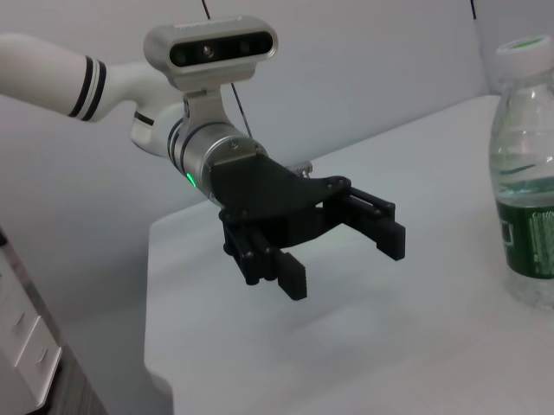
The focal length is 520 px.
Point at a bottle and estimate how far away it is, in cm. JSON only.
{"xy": [529, 172], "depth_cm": 32.5}
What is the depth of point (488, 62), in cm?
84.6
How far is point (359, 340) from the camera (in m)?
0.397
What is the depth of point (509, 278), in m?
0.411
